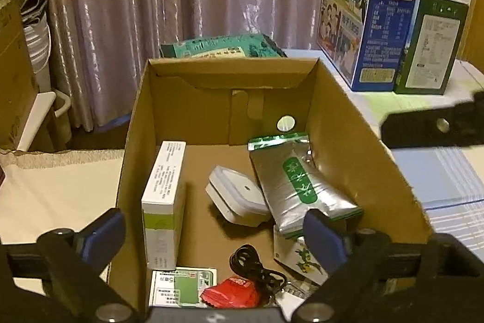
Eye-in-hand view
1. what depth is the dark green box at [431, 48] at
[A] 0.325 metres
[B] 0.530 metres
[B]
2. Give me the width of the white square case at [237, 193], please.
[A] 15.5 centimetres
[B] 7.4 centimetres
[B]
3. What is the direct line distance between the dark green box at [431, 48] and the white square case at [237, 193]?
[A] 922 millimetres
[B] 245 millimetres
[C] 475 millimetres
[C]
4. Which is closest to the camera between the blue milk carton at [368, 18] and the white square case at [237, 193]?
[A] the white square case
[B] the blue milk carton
[A]
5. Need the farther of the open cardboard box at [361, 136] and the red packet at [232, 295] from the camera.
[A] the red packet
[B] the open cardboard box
[B]
